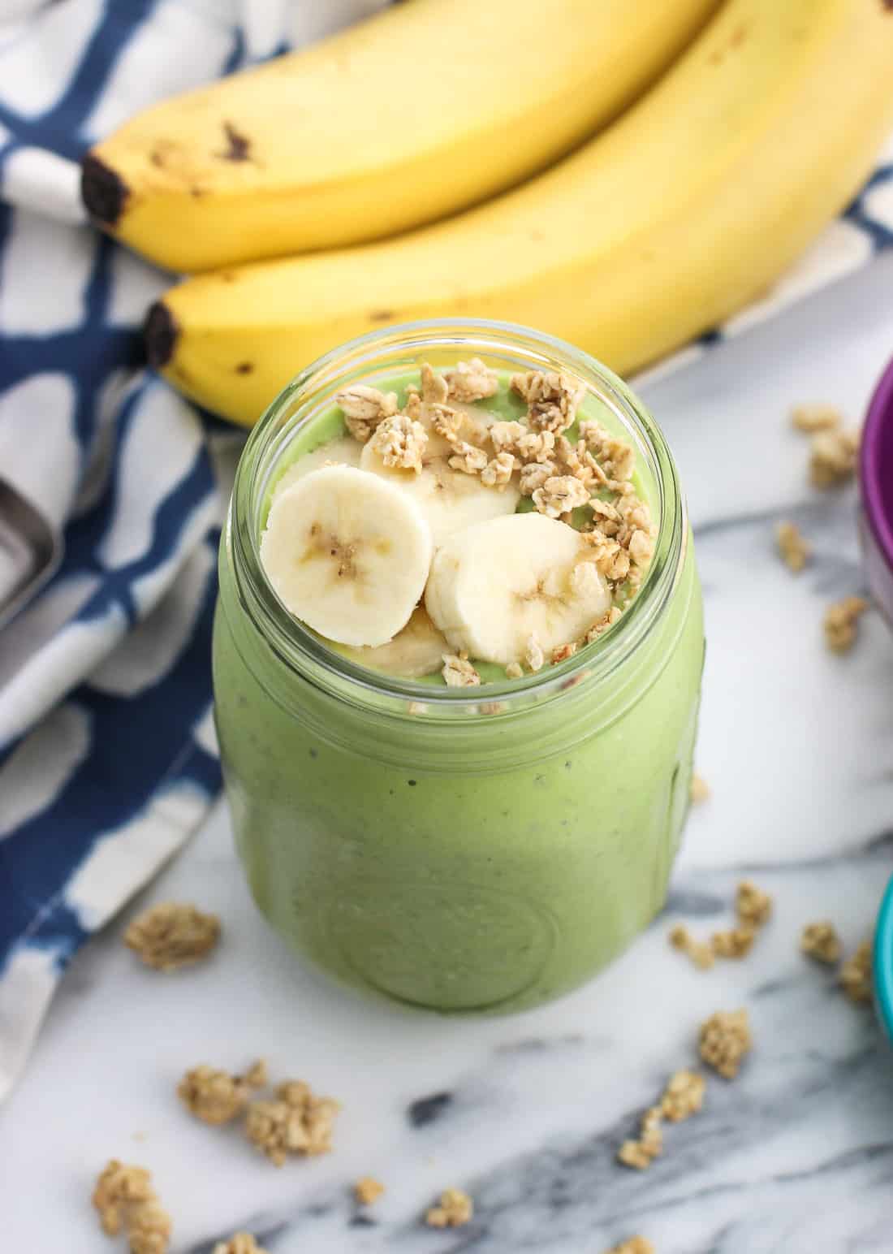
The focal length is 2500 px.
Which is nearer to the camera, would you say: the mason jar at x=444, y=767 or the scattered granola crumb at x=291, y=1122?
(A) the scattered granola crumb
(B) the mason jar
(B)
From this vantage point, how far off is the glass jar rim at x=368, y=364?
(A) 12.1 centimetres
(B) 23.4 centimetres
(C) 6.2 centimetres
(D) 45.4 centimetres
(D)
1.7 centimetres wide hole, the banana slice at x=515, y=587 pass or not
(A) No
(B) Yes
(A)
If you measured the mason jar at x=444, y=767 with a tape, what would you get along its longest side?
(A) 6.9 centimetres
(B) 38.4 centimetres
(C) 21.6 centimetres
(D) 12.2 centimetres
(D)
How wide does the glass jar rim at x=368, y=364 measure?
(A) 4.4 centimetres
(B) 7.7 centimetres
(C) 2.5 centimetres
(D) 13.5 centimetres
(B)
